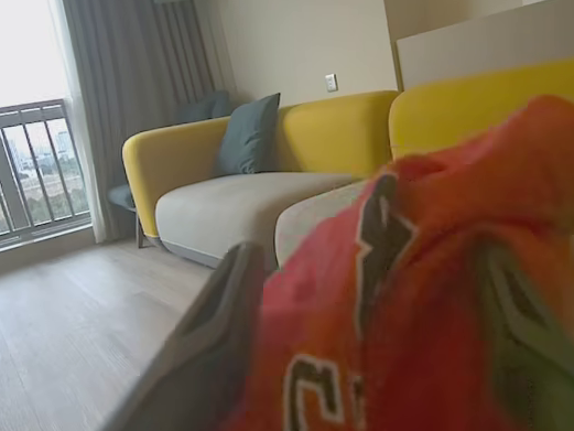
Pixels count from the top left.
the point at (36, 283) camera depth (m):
3.1
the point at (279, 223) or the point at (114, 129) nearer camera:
point at (279, 223)
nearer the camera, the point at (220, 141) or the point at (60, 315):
point at (60, 315)
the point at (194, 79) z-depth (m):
3.9
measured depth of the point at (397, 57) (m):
2.4
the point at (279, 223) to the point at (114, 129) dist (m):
2.2
